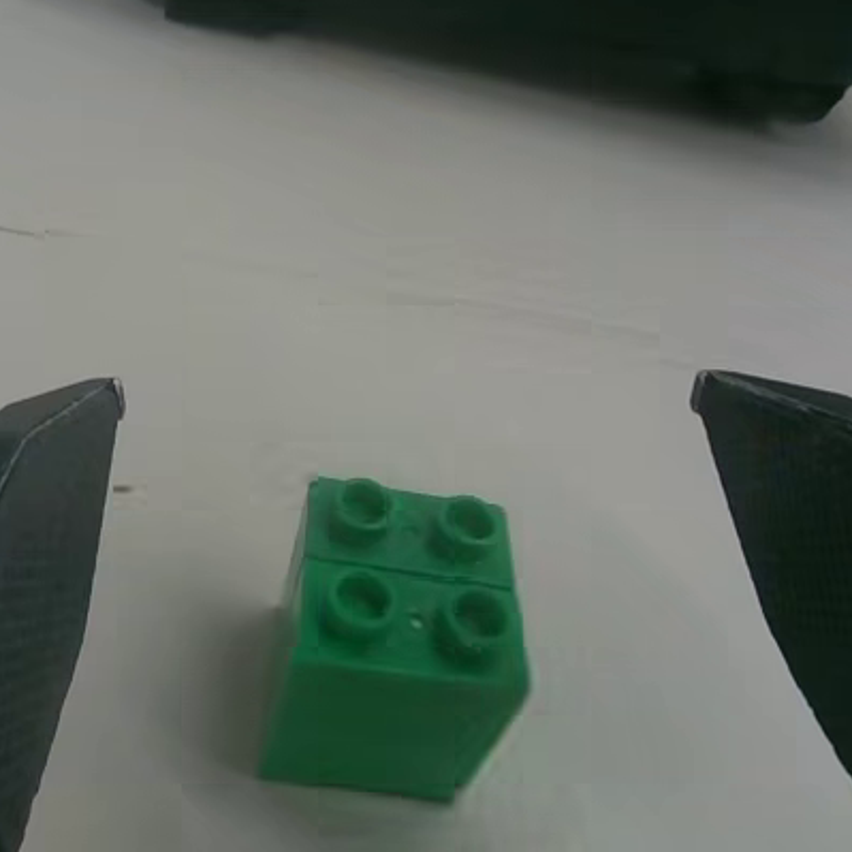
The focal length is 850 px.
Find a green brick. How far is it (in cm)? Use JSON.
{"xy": [400, 641], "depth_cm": 10.8}
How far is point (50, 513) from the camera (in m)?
0.078
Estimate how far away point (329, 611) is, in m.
0.107
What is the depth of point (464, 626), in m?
0.110
